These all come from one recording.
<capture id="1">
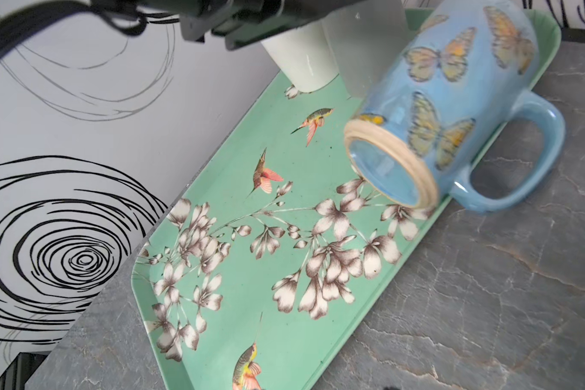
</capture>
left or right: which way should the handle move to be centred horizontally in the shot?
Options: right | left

left

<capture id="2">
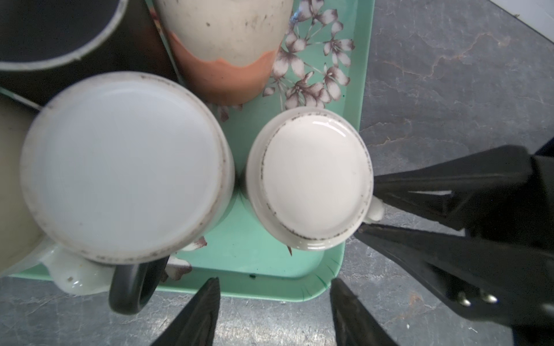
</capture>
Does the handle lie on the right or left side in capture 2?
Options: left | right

left

